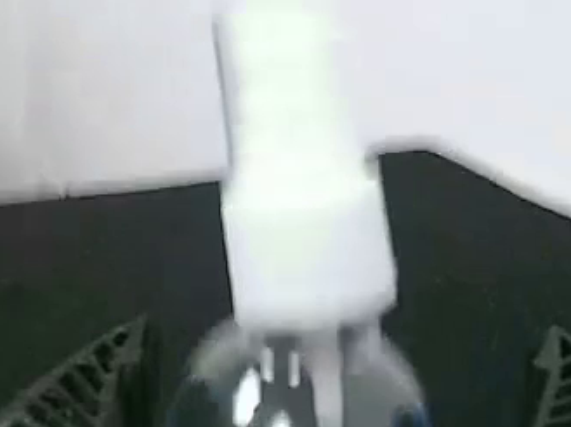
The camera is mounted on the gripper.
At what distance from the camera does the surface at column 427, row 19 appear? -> 0.604 meters
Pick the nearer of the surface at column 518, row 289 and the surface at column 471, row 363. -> the surface at column 471, row 363
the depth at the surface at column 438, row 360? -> 0.320 meters
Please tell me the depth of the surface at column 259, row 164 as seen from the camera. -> 0.108 meters
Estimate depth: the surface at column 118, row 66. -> 0.997 meters
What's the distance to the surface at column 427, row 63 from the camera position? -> 0.614 meters
